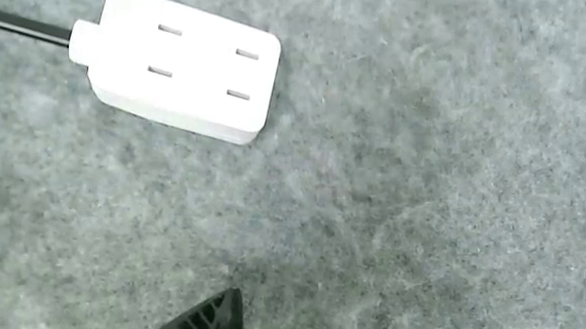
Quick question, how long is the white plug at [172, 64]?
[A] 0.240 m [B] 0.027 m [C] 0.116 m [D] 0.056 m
D
